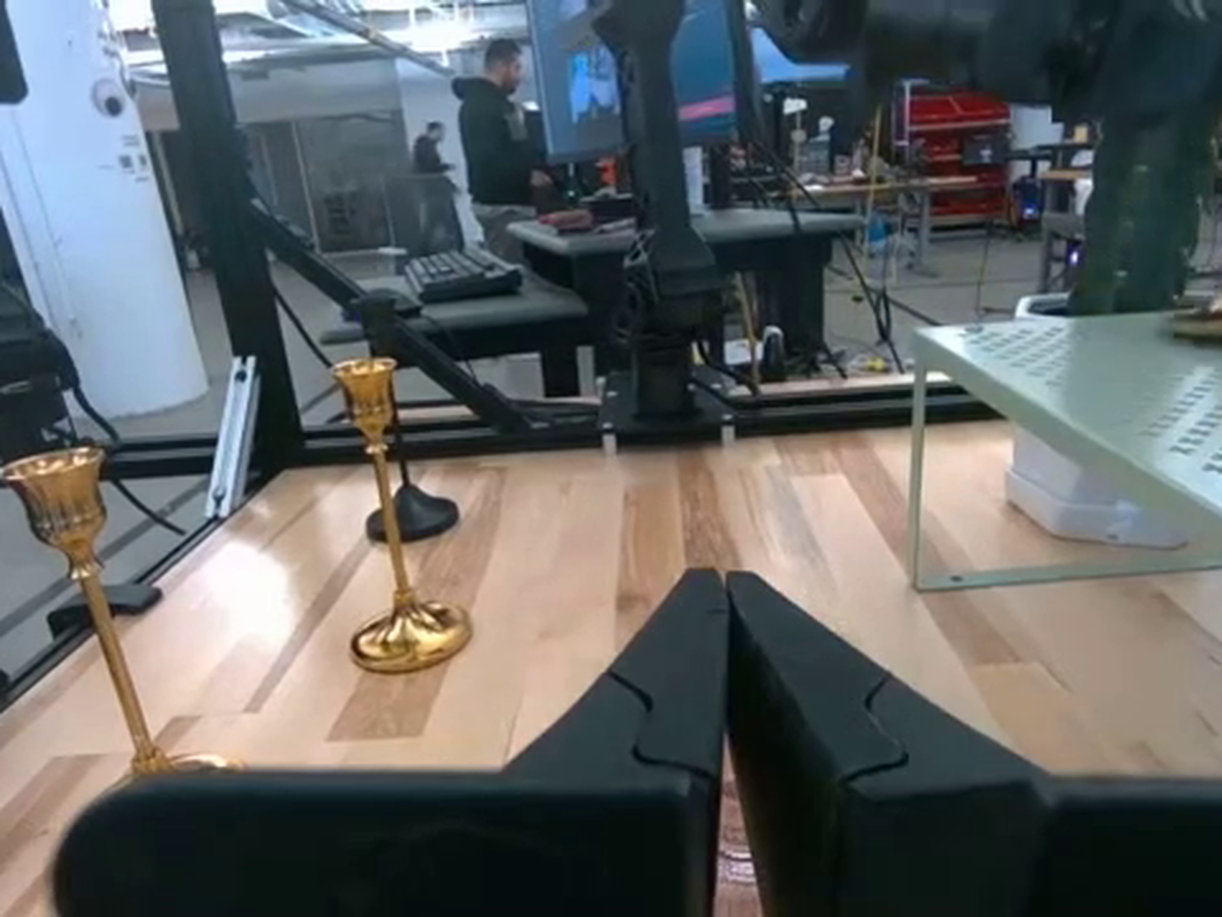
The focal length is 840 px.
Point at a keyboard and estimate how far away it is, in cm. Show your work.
Position in the image: (454, 276)
Opposite edges: (408, 281), (517, 268)
Apparent size = √((517 − 408)² + (281 − 268)²) = 110 px
Physical size ≈ 16.7 cm
Depth = focal length × physical size / apparent size = 840 × 16.7 / 110 = 127.5 cm
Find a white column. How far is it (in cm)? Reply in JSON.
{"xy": [64, 141], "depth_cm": 335.5}
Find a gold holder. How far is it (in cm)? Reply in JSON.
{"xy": [416, 638], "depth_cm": 45.3}
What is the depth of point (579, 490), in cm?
66.0
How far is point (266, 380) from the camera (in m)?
0.737
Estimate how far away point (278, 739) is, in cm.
39.0
